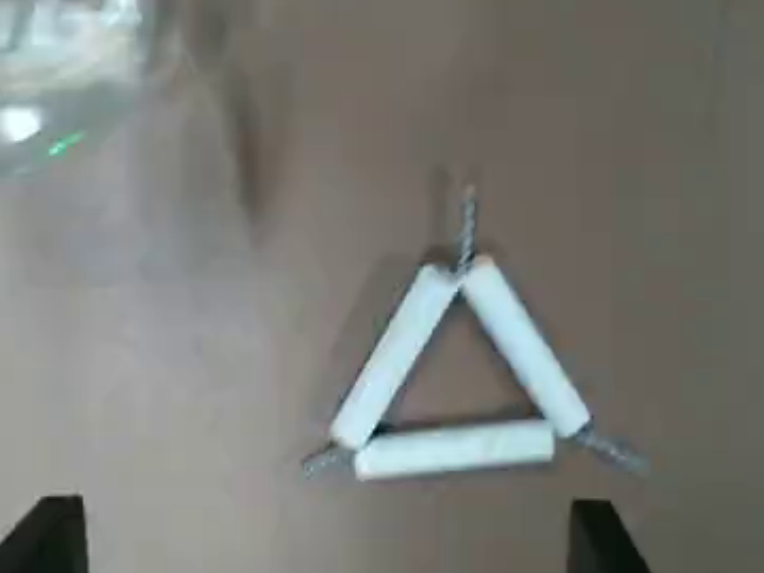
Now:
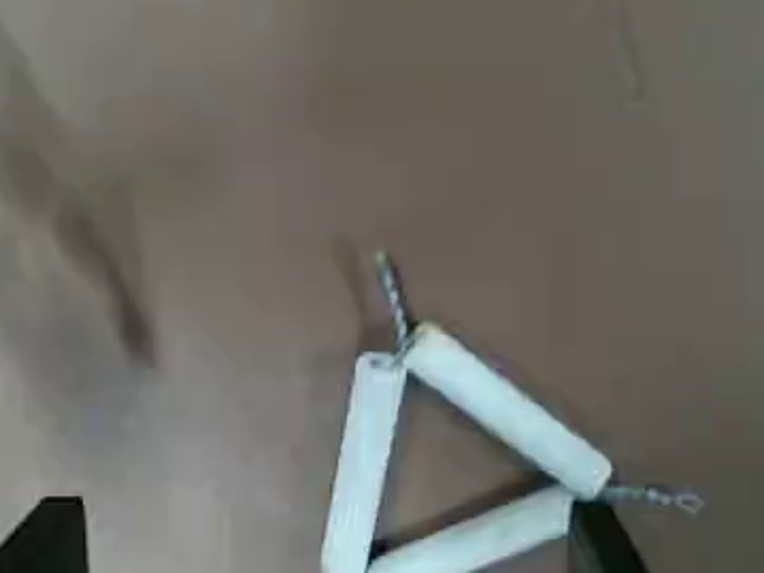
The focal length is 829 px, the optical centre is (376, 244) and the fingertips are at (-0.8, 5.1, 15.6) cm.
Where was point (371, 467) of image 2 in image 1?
[400, 360]
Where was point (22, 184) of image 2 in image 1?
[203, 40]
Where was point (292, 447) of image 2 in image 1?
[340, 324]
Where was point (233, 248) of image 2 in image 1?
[352, 148]
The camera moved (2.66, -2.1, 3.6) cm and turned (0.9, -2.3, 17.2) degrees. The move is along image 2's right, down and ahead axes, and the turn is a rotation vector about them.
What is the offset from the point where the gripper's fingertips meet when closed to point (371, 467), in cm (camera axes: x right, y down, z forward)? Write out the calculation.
In image 1: (400, 360)
Lens distortion: small
With the camera's turn undone = (400, 360) rotated by (-0.9, 2.3, -17.2) degrees = (468, 356)
Shift in y = 356 - 467 = -111 px
Pixels from centre = 356 - 244 = 112 px
Depth = (focal length * move down - pixels from centre * move ahead) / shift = (829 * (-2.1) - 112 * 3.6) / (-111) = (-1740.9 - 403.2) / (-111) = -2144.1 / (-111) = 19.3 cm
Right of the camera = (x - centre x) * depth / focal length = (371 - 376) * 19.3 / 829 = -0.1 cm
Down from the camera = (y - centre y) * depth / focal length = (467 - 244) * 19.3 / 829 = 5.2 cm
Offset = (right, down, depth) - fingertips = (-0.1, 5.2, 19.3) - (-0.8, 5.1, 15.6) = (0.7, 0.1, 3.7) cm
If I closed now, would that point be between the fingertips? no
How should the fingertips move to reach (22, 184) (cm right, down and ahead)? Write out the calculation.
In image 1: (203, 40)
Lens distortion: small
With the camera's turn undone = (203, 40) rotated by (-0.9, 2.3, -17.2) degrees = (188, 110)
Shift in x = 188 - 22 = 166 px
Pixels from centre = 188 - 376 = -188 px
Depth = (focal length * move right - pixels from centre * move ahead) / shift = (829 * 2.66 - (-188) * 3.6) / 166 = (2205.14 - (-676.8)) / 166 = 2881.94 / 166 = 17.4 cm
Right of the camera = (x - centre x) * depth / focal length = (22 - 376) * 17.4 / 829 = -7.4 cm
Down from the camera = (y - centre y) * depth / focal length = (184 - 244) * 17.4 / 829 = -1.3 cm
Offset = (right, down, depth) - fingertips = (-7.4, -1.3, 17.4) - (-0.8, 5.1, 15.6) = (-6.6, -6.4, 1.8) cm
If I closed now, would that point be between the fingertips? no
